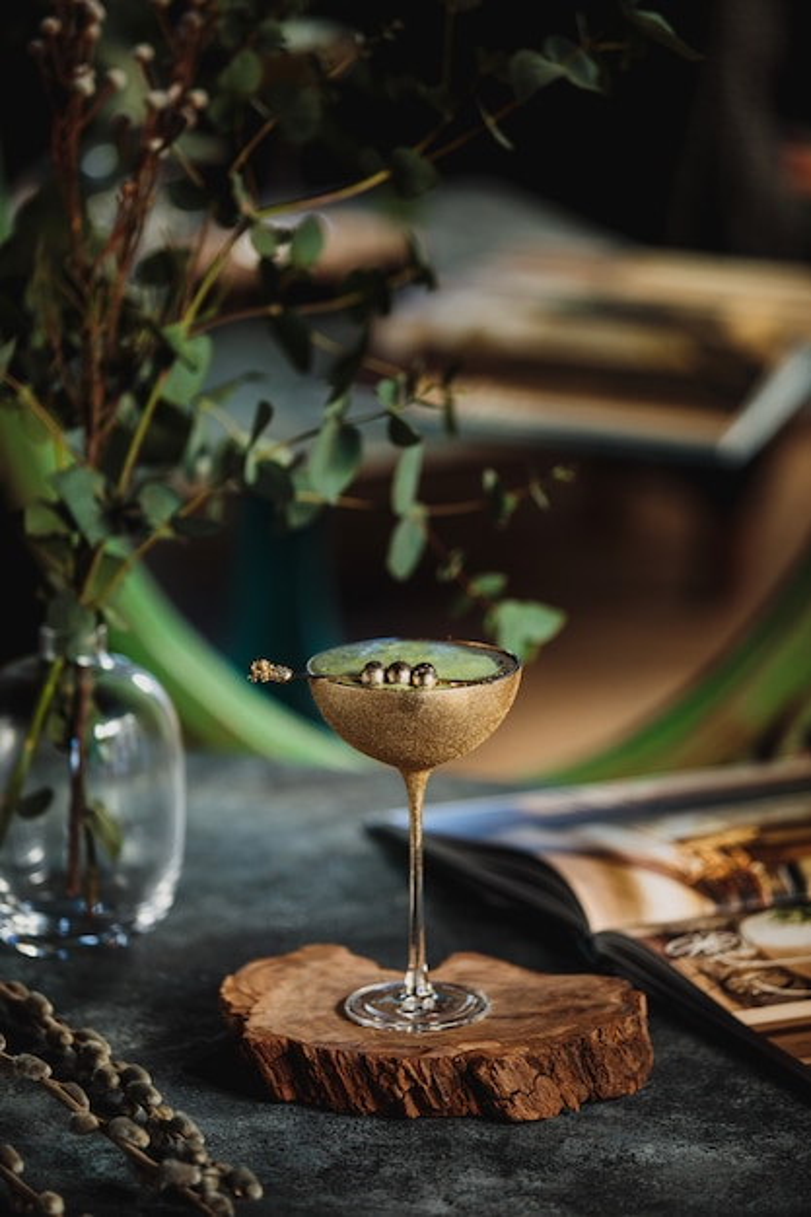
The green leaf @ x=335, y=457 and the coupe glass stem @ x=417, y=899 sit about 0.22 metres from each other.
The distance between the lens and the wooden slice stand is 1.33 metres.
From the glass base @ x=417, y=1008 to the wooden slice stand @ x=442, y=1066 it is 0.06 metres.
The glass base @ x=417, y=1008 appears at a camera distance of 1.39 metres.
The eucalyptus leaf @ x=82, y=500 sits 1.47 metres from the camera.
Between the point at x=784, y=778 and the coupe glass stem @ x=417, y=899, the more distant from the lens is the point at x=784, y=778.
